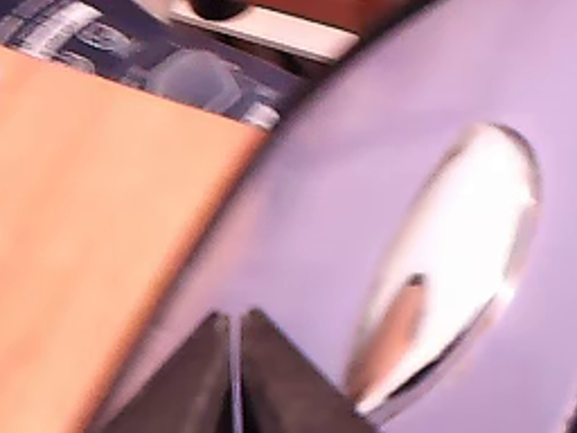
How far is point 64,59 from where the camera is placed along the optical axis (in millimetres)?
769

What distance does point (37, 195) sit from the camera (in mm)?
618

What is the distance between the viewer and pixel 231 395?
0.380ft

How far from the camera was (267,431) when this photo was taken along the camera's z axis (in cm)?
10.4

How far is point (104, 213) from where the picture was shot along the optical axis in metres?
0.611

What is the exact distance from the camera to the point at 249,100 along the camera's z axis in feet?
2.482

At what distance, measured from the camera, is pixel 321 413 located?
10.4 cm

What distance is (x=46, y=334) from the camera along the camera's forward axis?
57.4 cm
